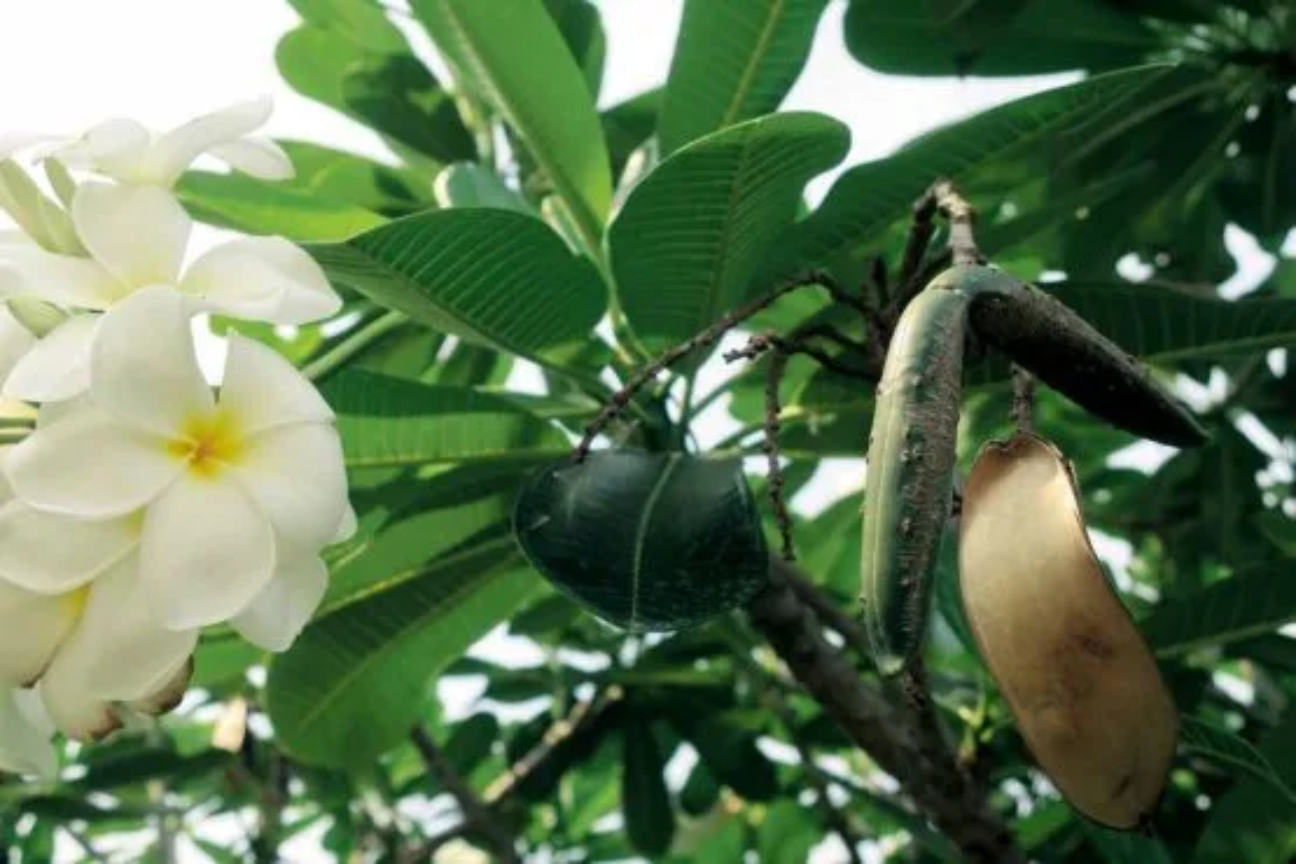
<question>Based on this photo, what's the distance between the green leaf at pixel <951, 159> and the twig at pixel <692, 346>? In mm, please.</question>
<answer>Around 240 millimeters.</answer>
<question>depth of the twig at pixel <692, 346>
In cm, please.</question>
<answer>Around 88.0 centimeters.</answer>
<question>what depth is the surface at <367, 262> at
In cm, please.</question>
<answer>Around 98.3 centimeters.</answer>
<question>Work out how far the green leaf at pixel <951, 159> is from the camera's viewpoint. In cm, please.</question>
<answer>Around 107.6 centimeters.</answer>
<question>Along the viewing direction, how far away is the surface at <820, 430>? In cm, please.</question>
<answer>Around 127.1 centimeters.</answer>
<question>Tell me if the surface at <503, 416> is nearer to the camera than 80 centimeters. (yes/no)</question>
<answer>No.</answer>
